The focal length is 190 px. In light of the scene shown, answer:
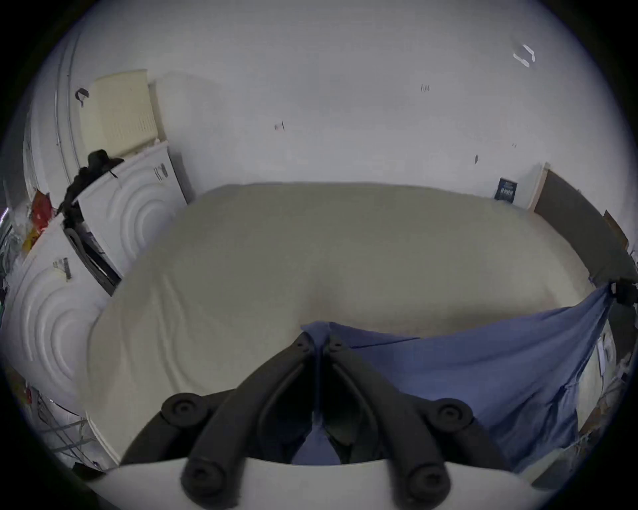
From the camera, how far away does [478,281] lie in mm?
349

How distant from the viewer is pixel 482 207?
62.0 cm

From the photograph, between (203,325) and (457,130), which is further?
(457,130)

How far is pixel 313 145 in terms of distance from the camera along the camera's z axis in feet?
2.470

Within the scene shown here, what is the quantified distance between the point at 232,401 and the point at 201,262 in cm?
49.9

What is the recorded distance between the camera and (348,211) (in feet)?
1.946

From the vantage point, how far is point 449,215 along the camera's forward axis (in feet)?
1.856

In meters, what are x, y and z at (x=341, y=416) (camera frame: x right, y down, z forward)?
(0.010, 0.079, 0.070)

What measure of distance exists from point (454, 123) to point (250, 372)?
1.117 meters

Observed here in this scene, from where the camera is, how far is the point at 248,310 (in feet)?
1.122

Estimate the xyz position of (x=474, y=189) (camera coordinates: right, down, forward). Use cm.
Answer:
(83.8, -36.1, 75.6)

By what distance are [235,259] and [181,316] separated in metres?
0.195

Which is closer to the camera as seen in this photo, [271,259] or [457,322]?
[457,322]

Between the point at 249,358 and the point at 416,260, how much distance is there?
41.2 centimetres

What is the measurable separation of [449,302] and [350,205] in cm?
43.8

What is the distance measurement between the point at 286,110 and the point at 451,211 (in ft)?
2.597

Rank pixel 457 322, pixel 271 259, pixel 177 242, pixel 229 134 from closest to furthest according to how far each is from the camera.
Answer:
pixel 457 322, pixel 271 259, pixel 177 242, pixel 229 134

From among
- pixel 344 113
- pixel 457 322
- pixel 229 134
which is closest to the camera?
pixel 457 322

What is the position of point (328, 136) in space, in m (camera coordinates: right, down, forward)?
(0.038, -0.523, 0.717)

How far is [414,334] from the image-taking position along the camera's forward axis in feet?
0.941

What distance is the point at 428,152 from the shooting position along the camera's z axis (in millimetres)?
693

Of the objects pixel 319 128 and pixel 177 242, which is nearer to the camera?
pixel 177 242

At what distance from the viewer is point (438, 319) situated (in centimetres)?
29.9
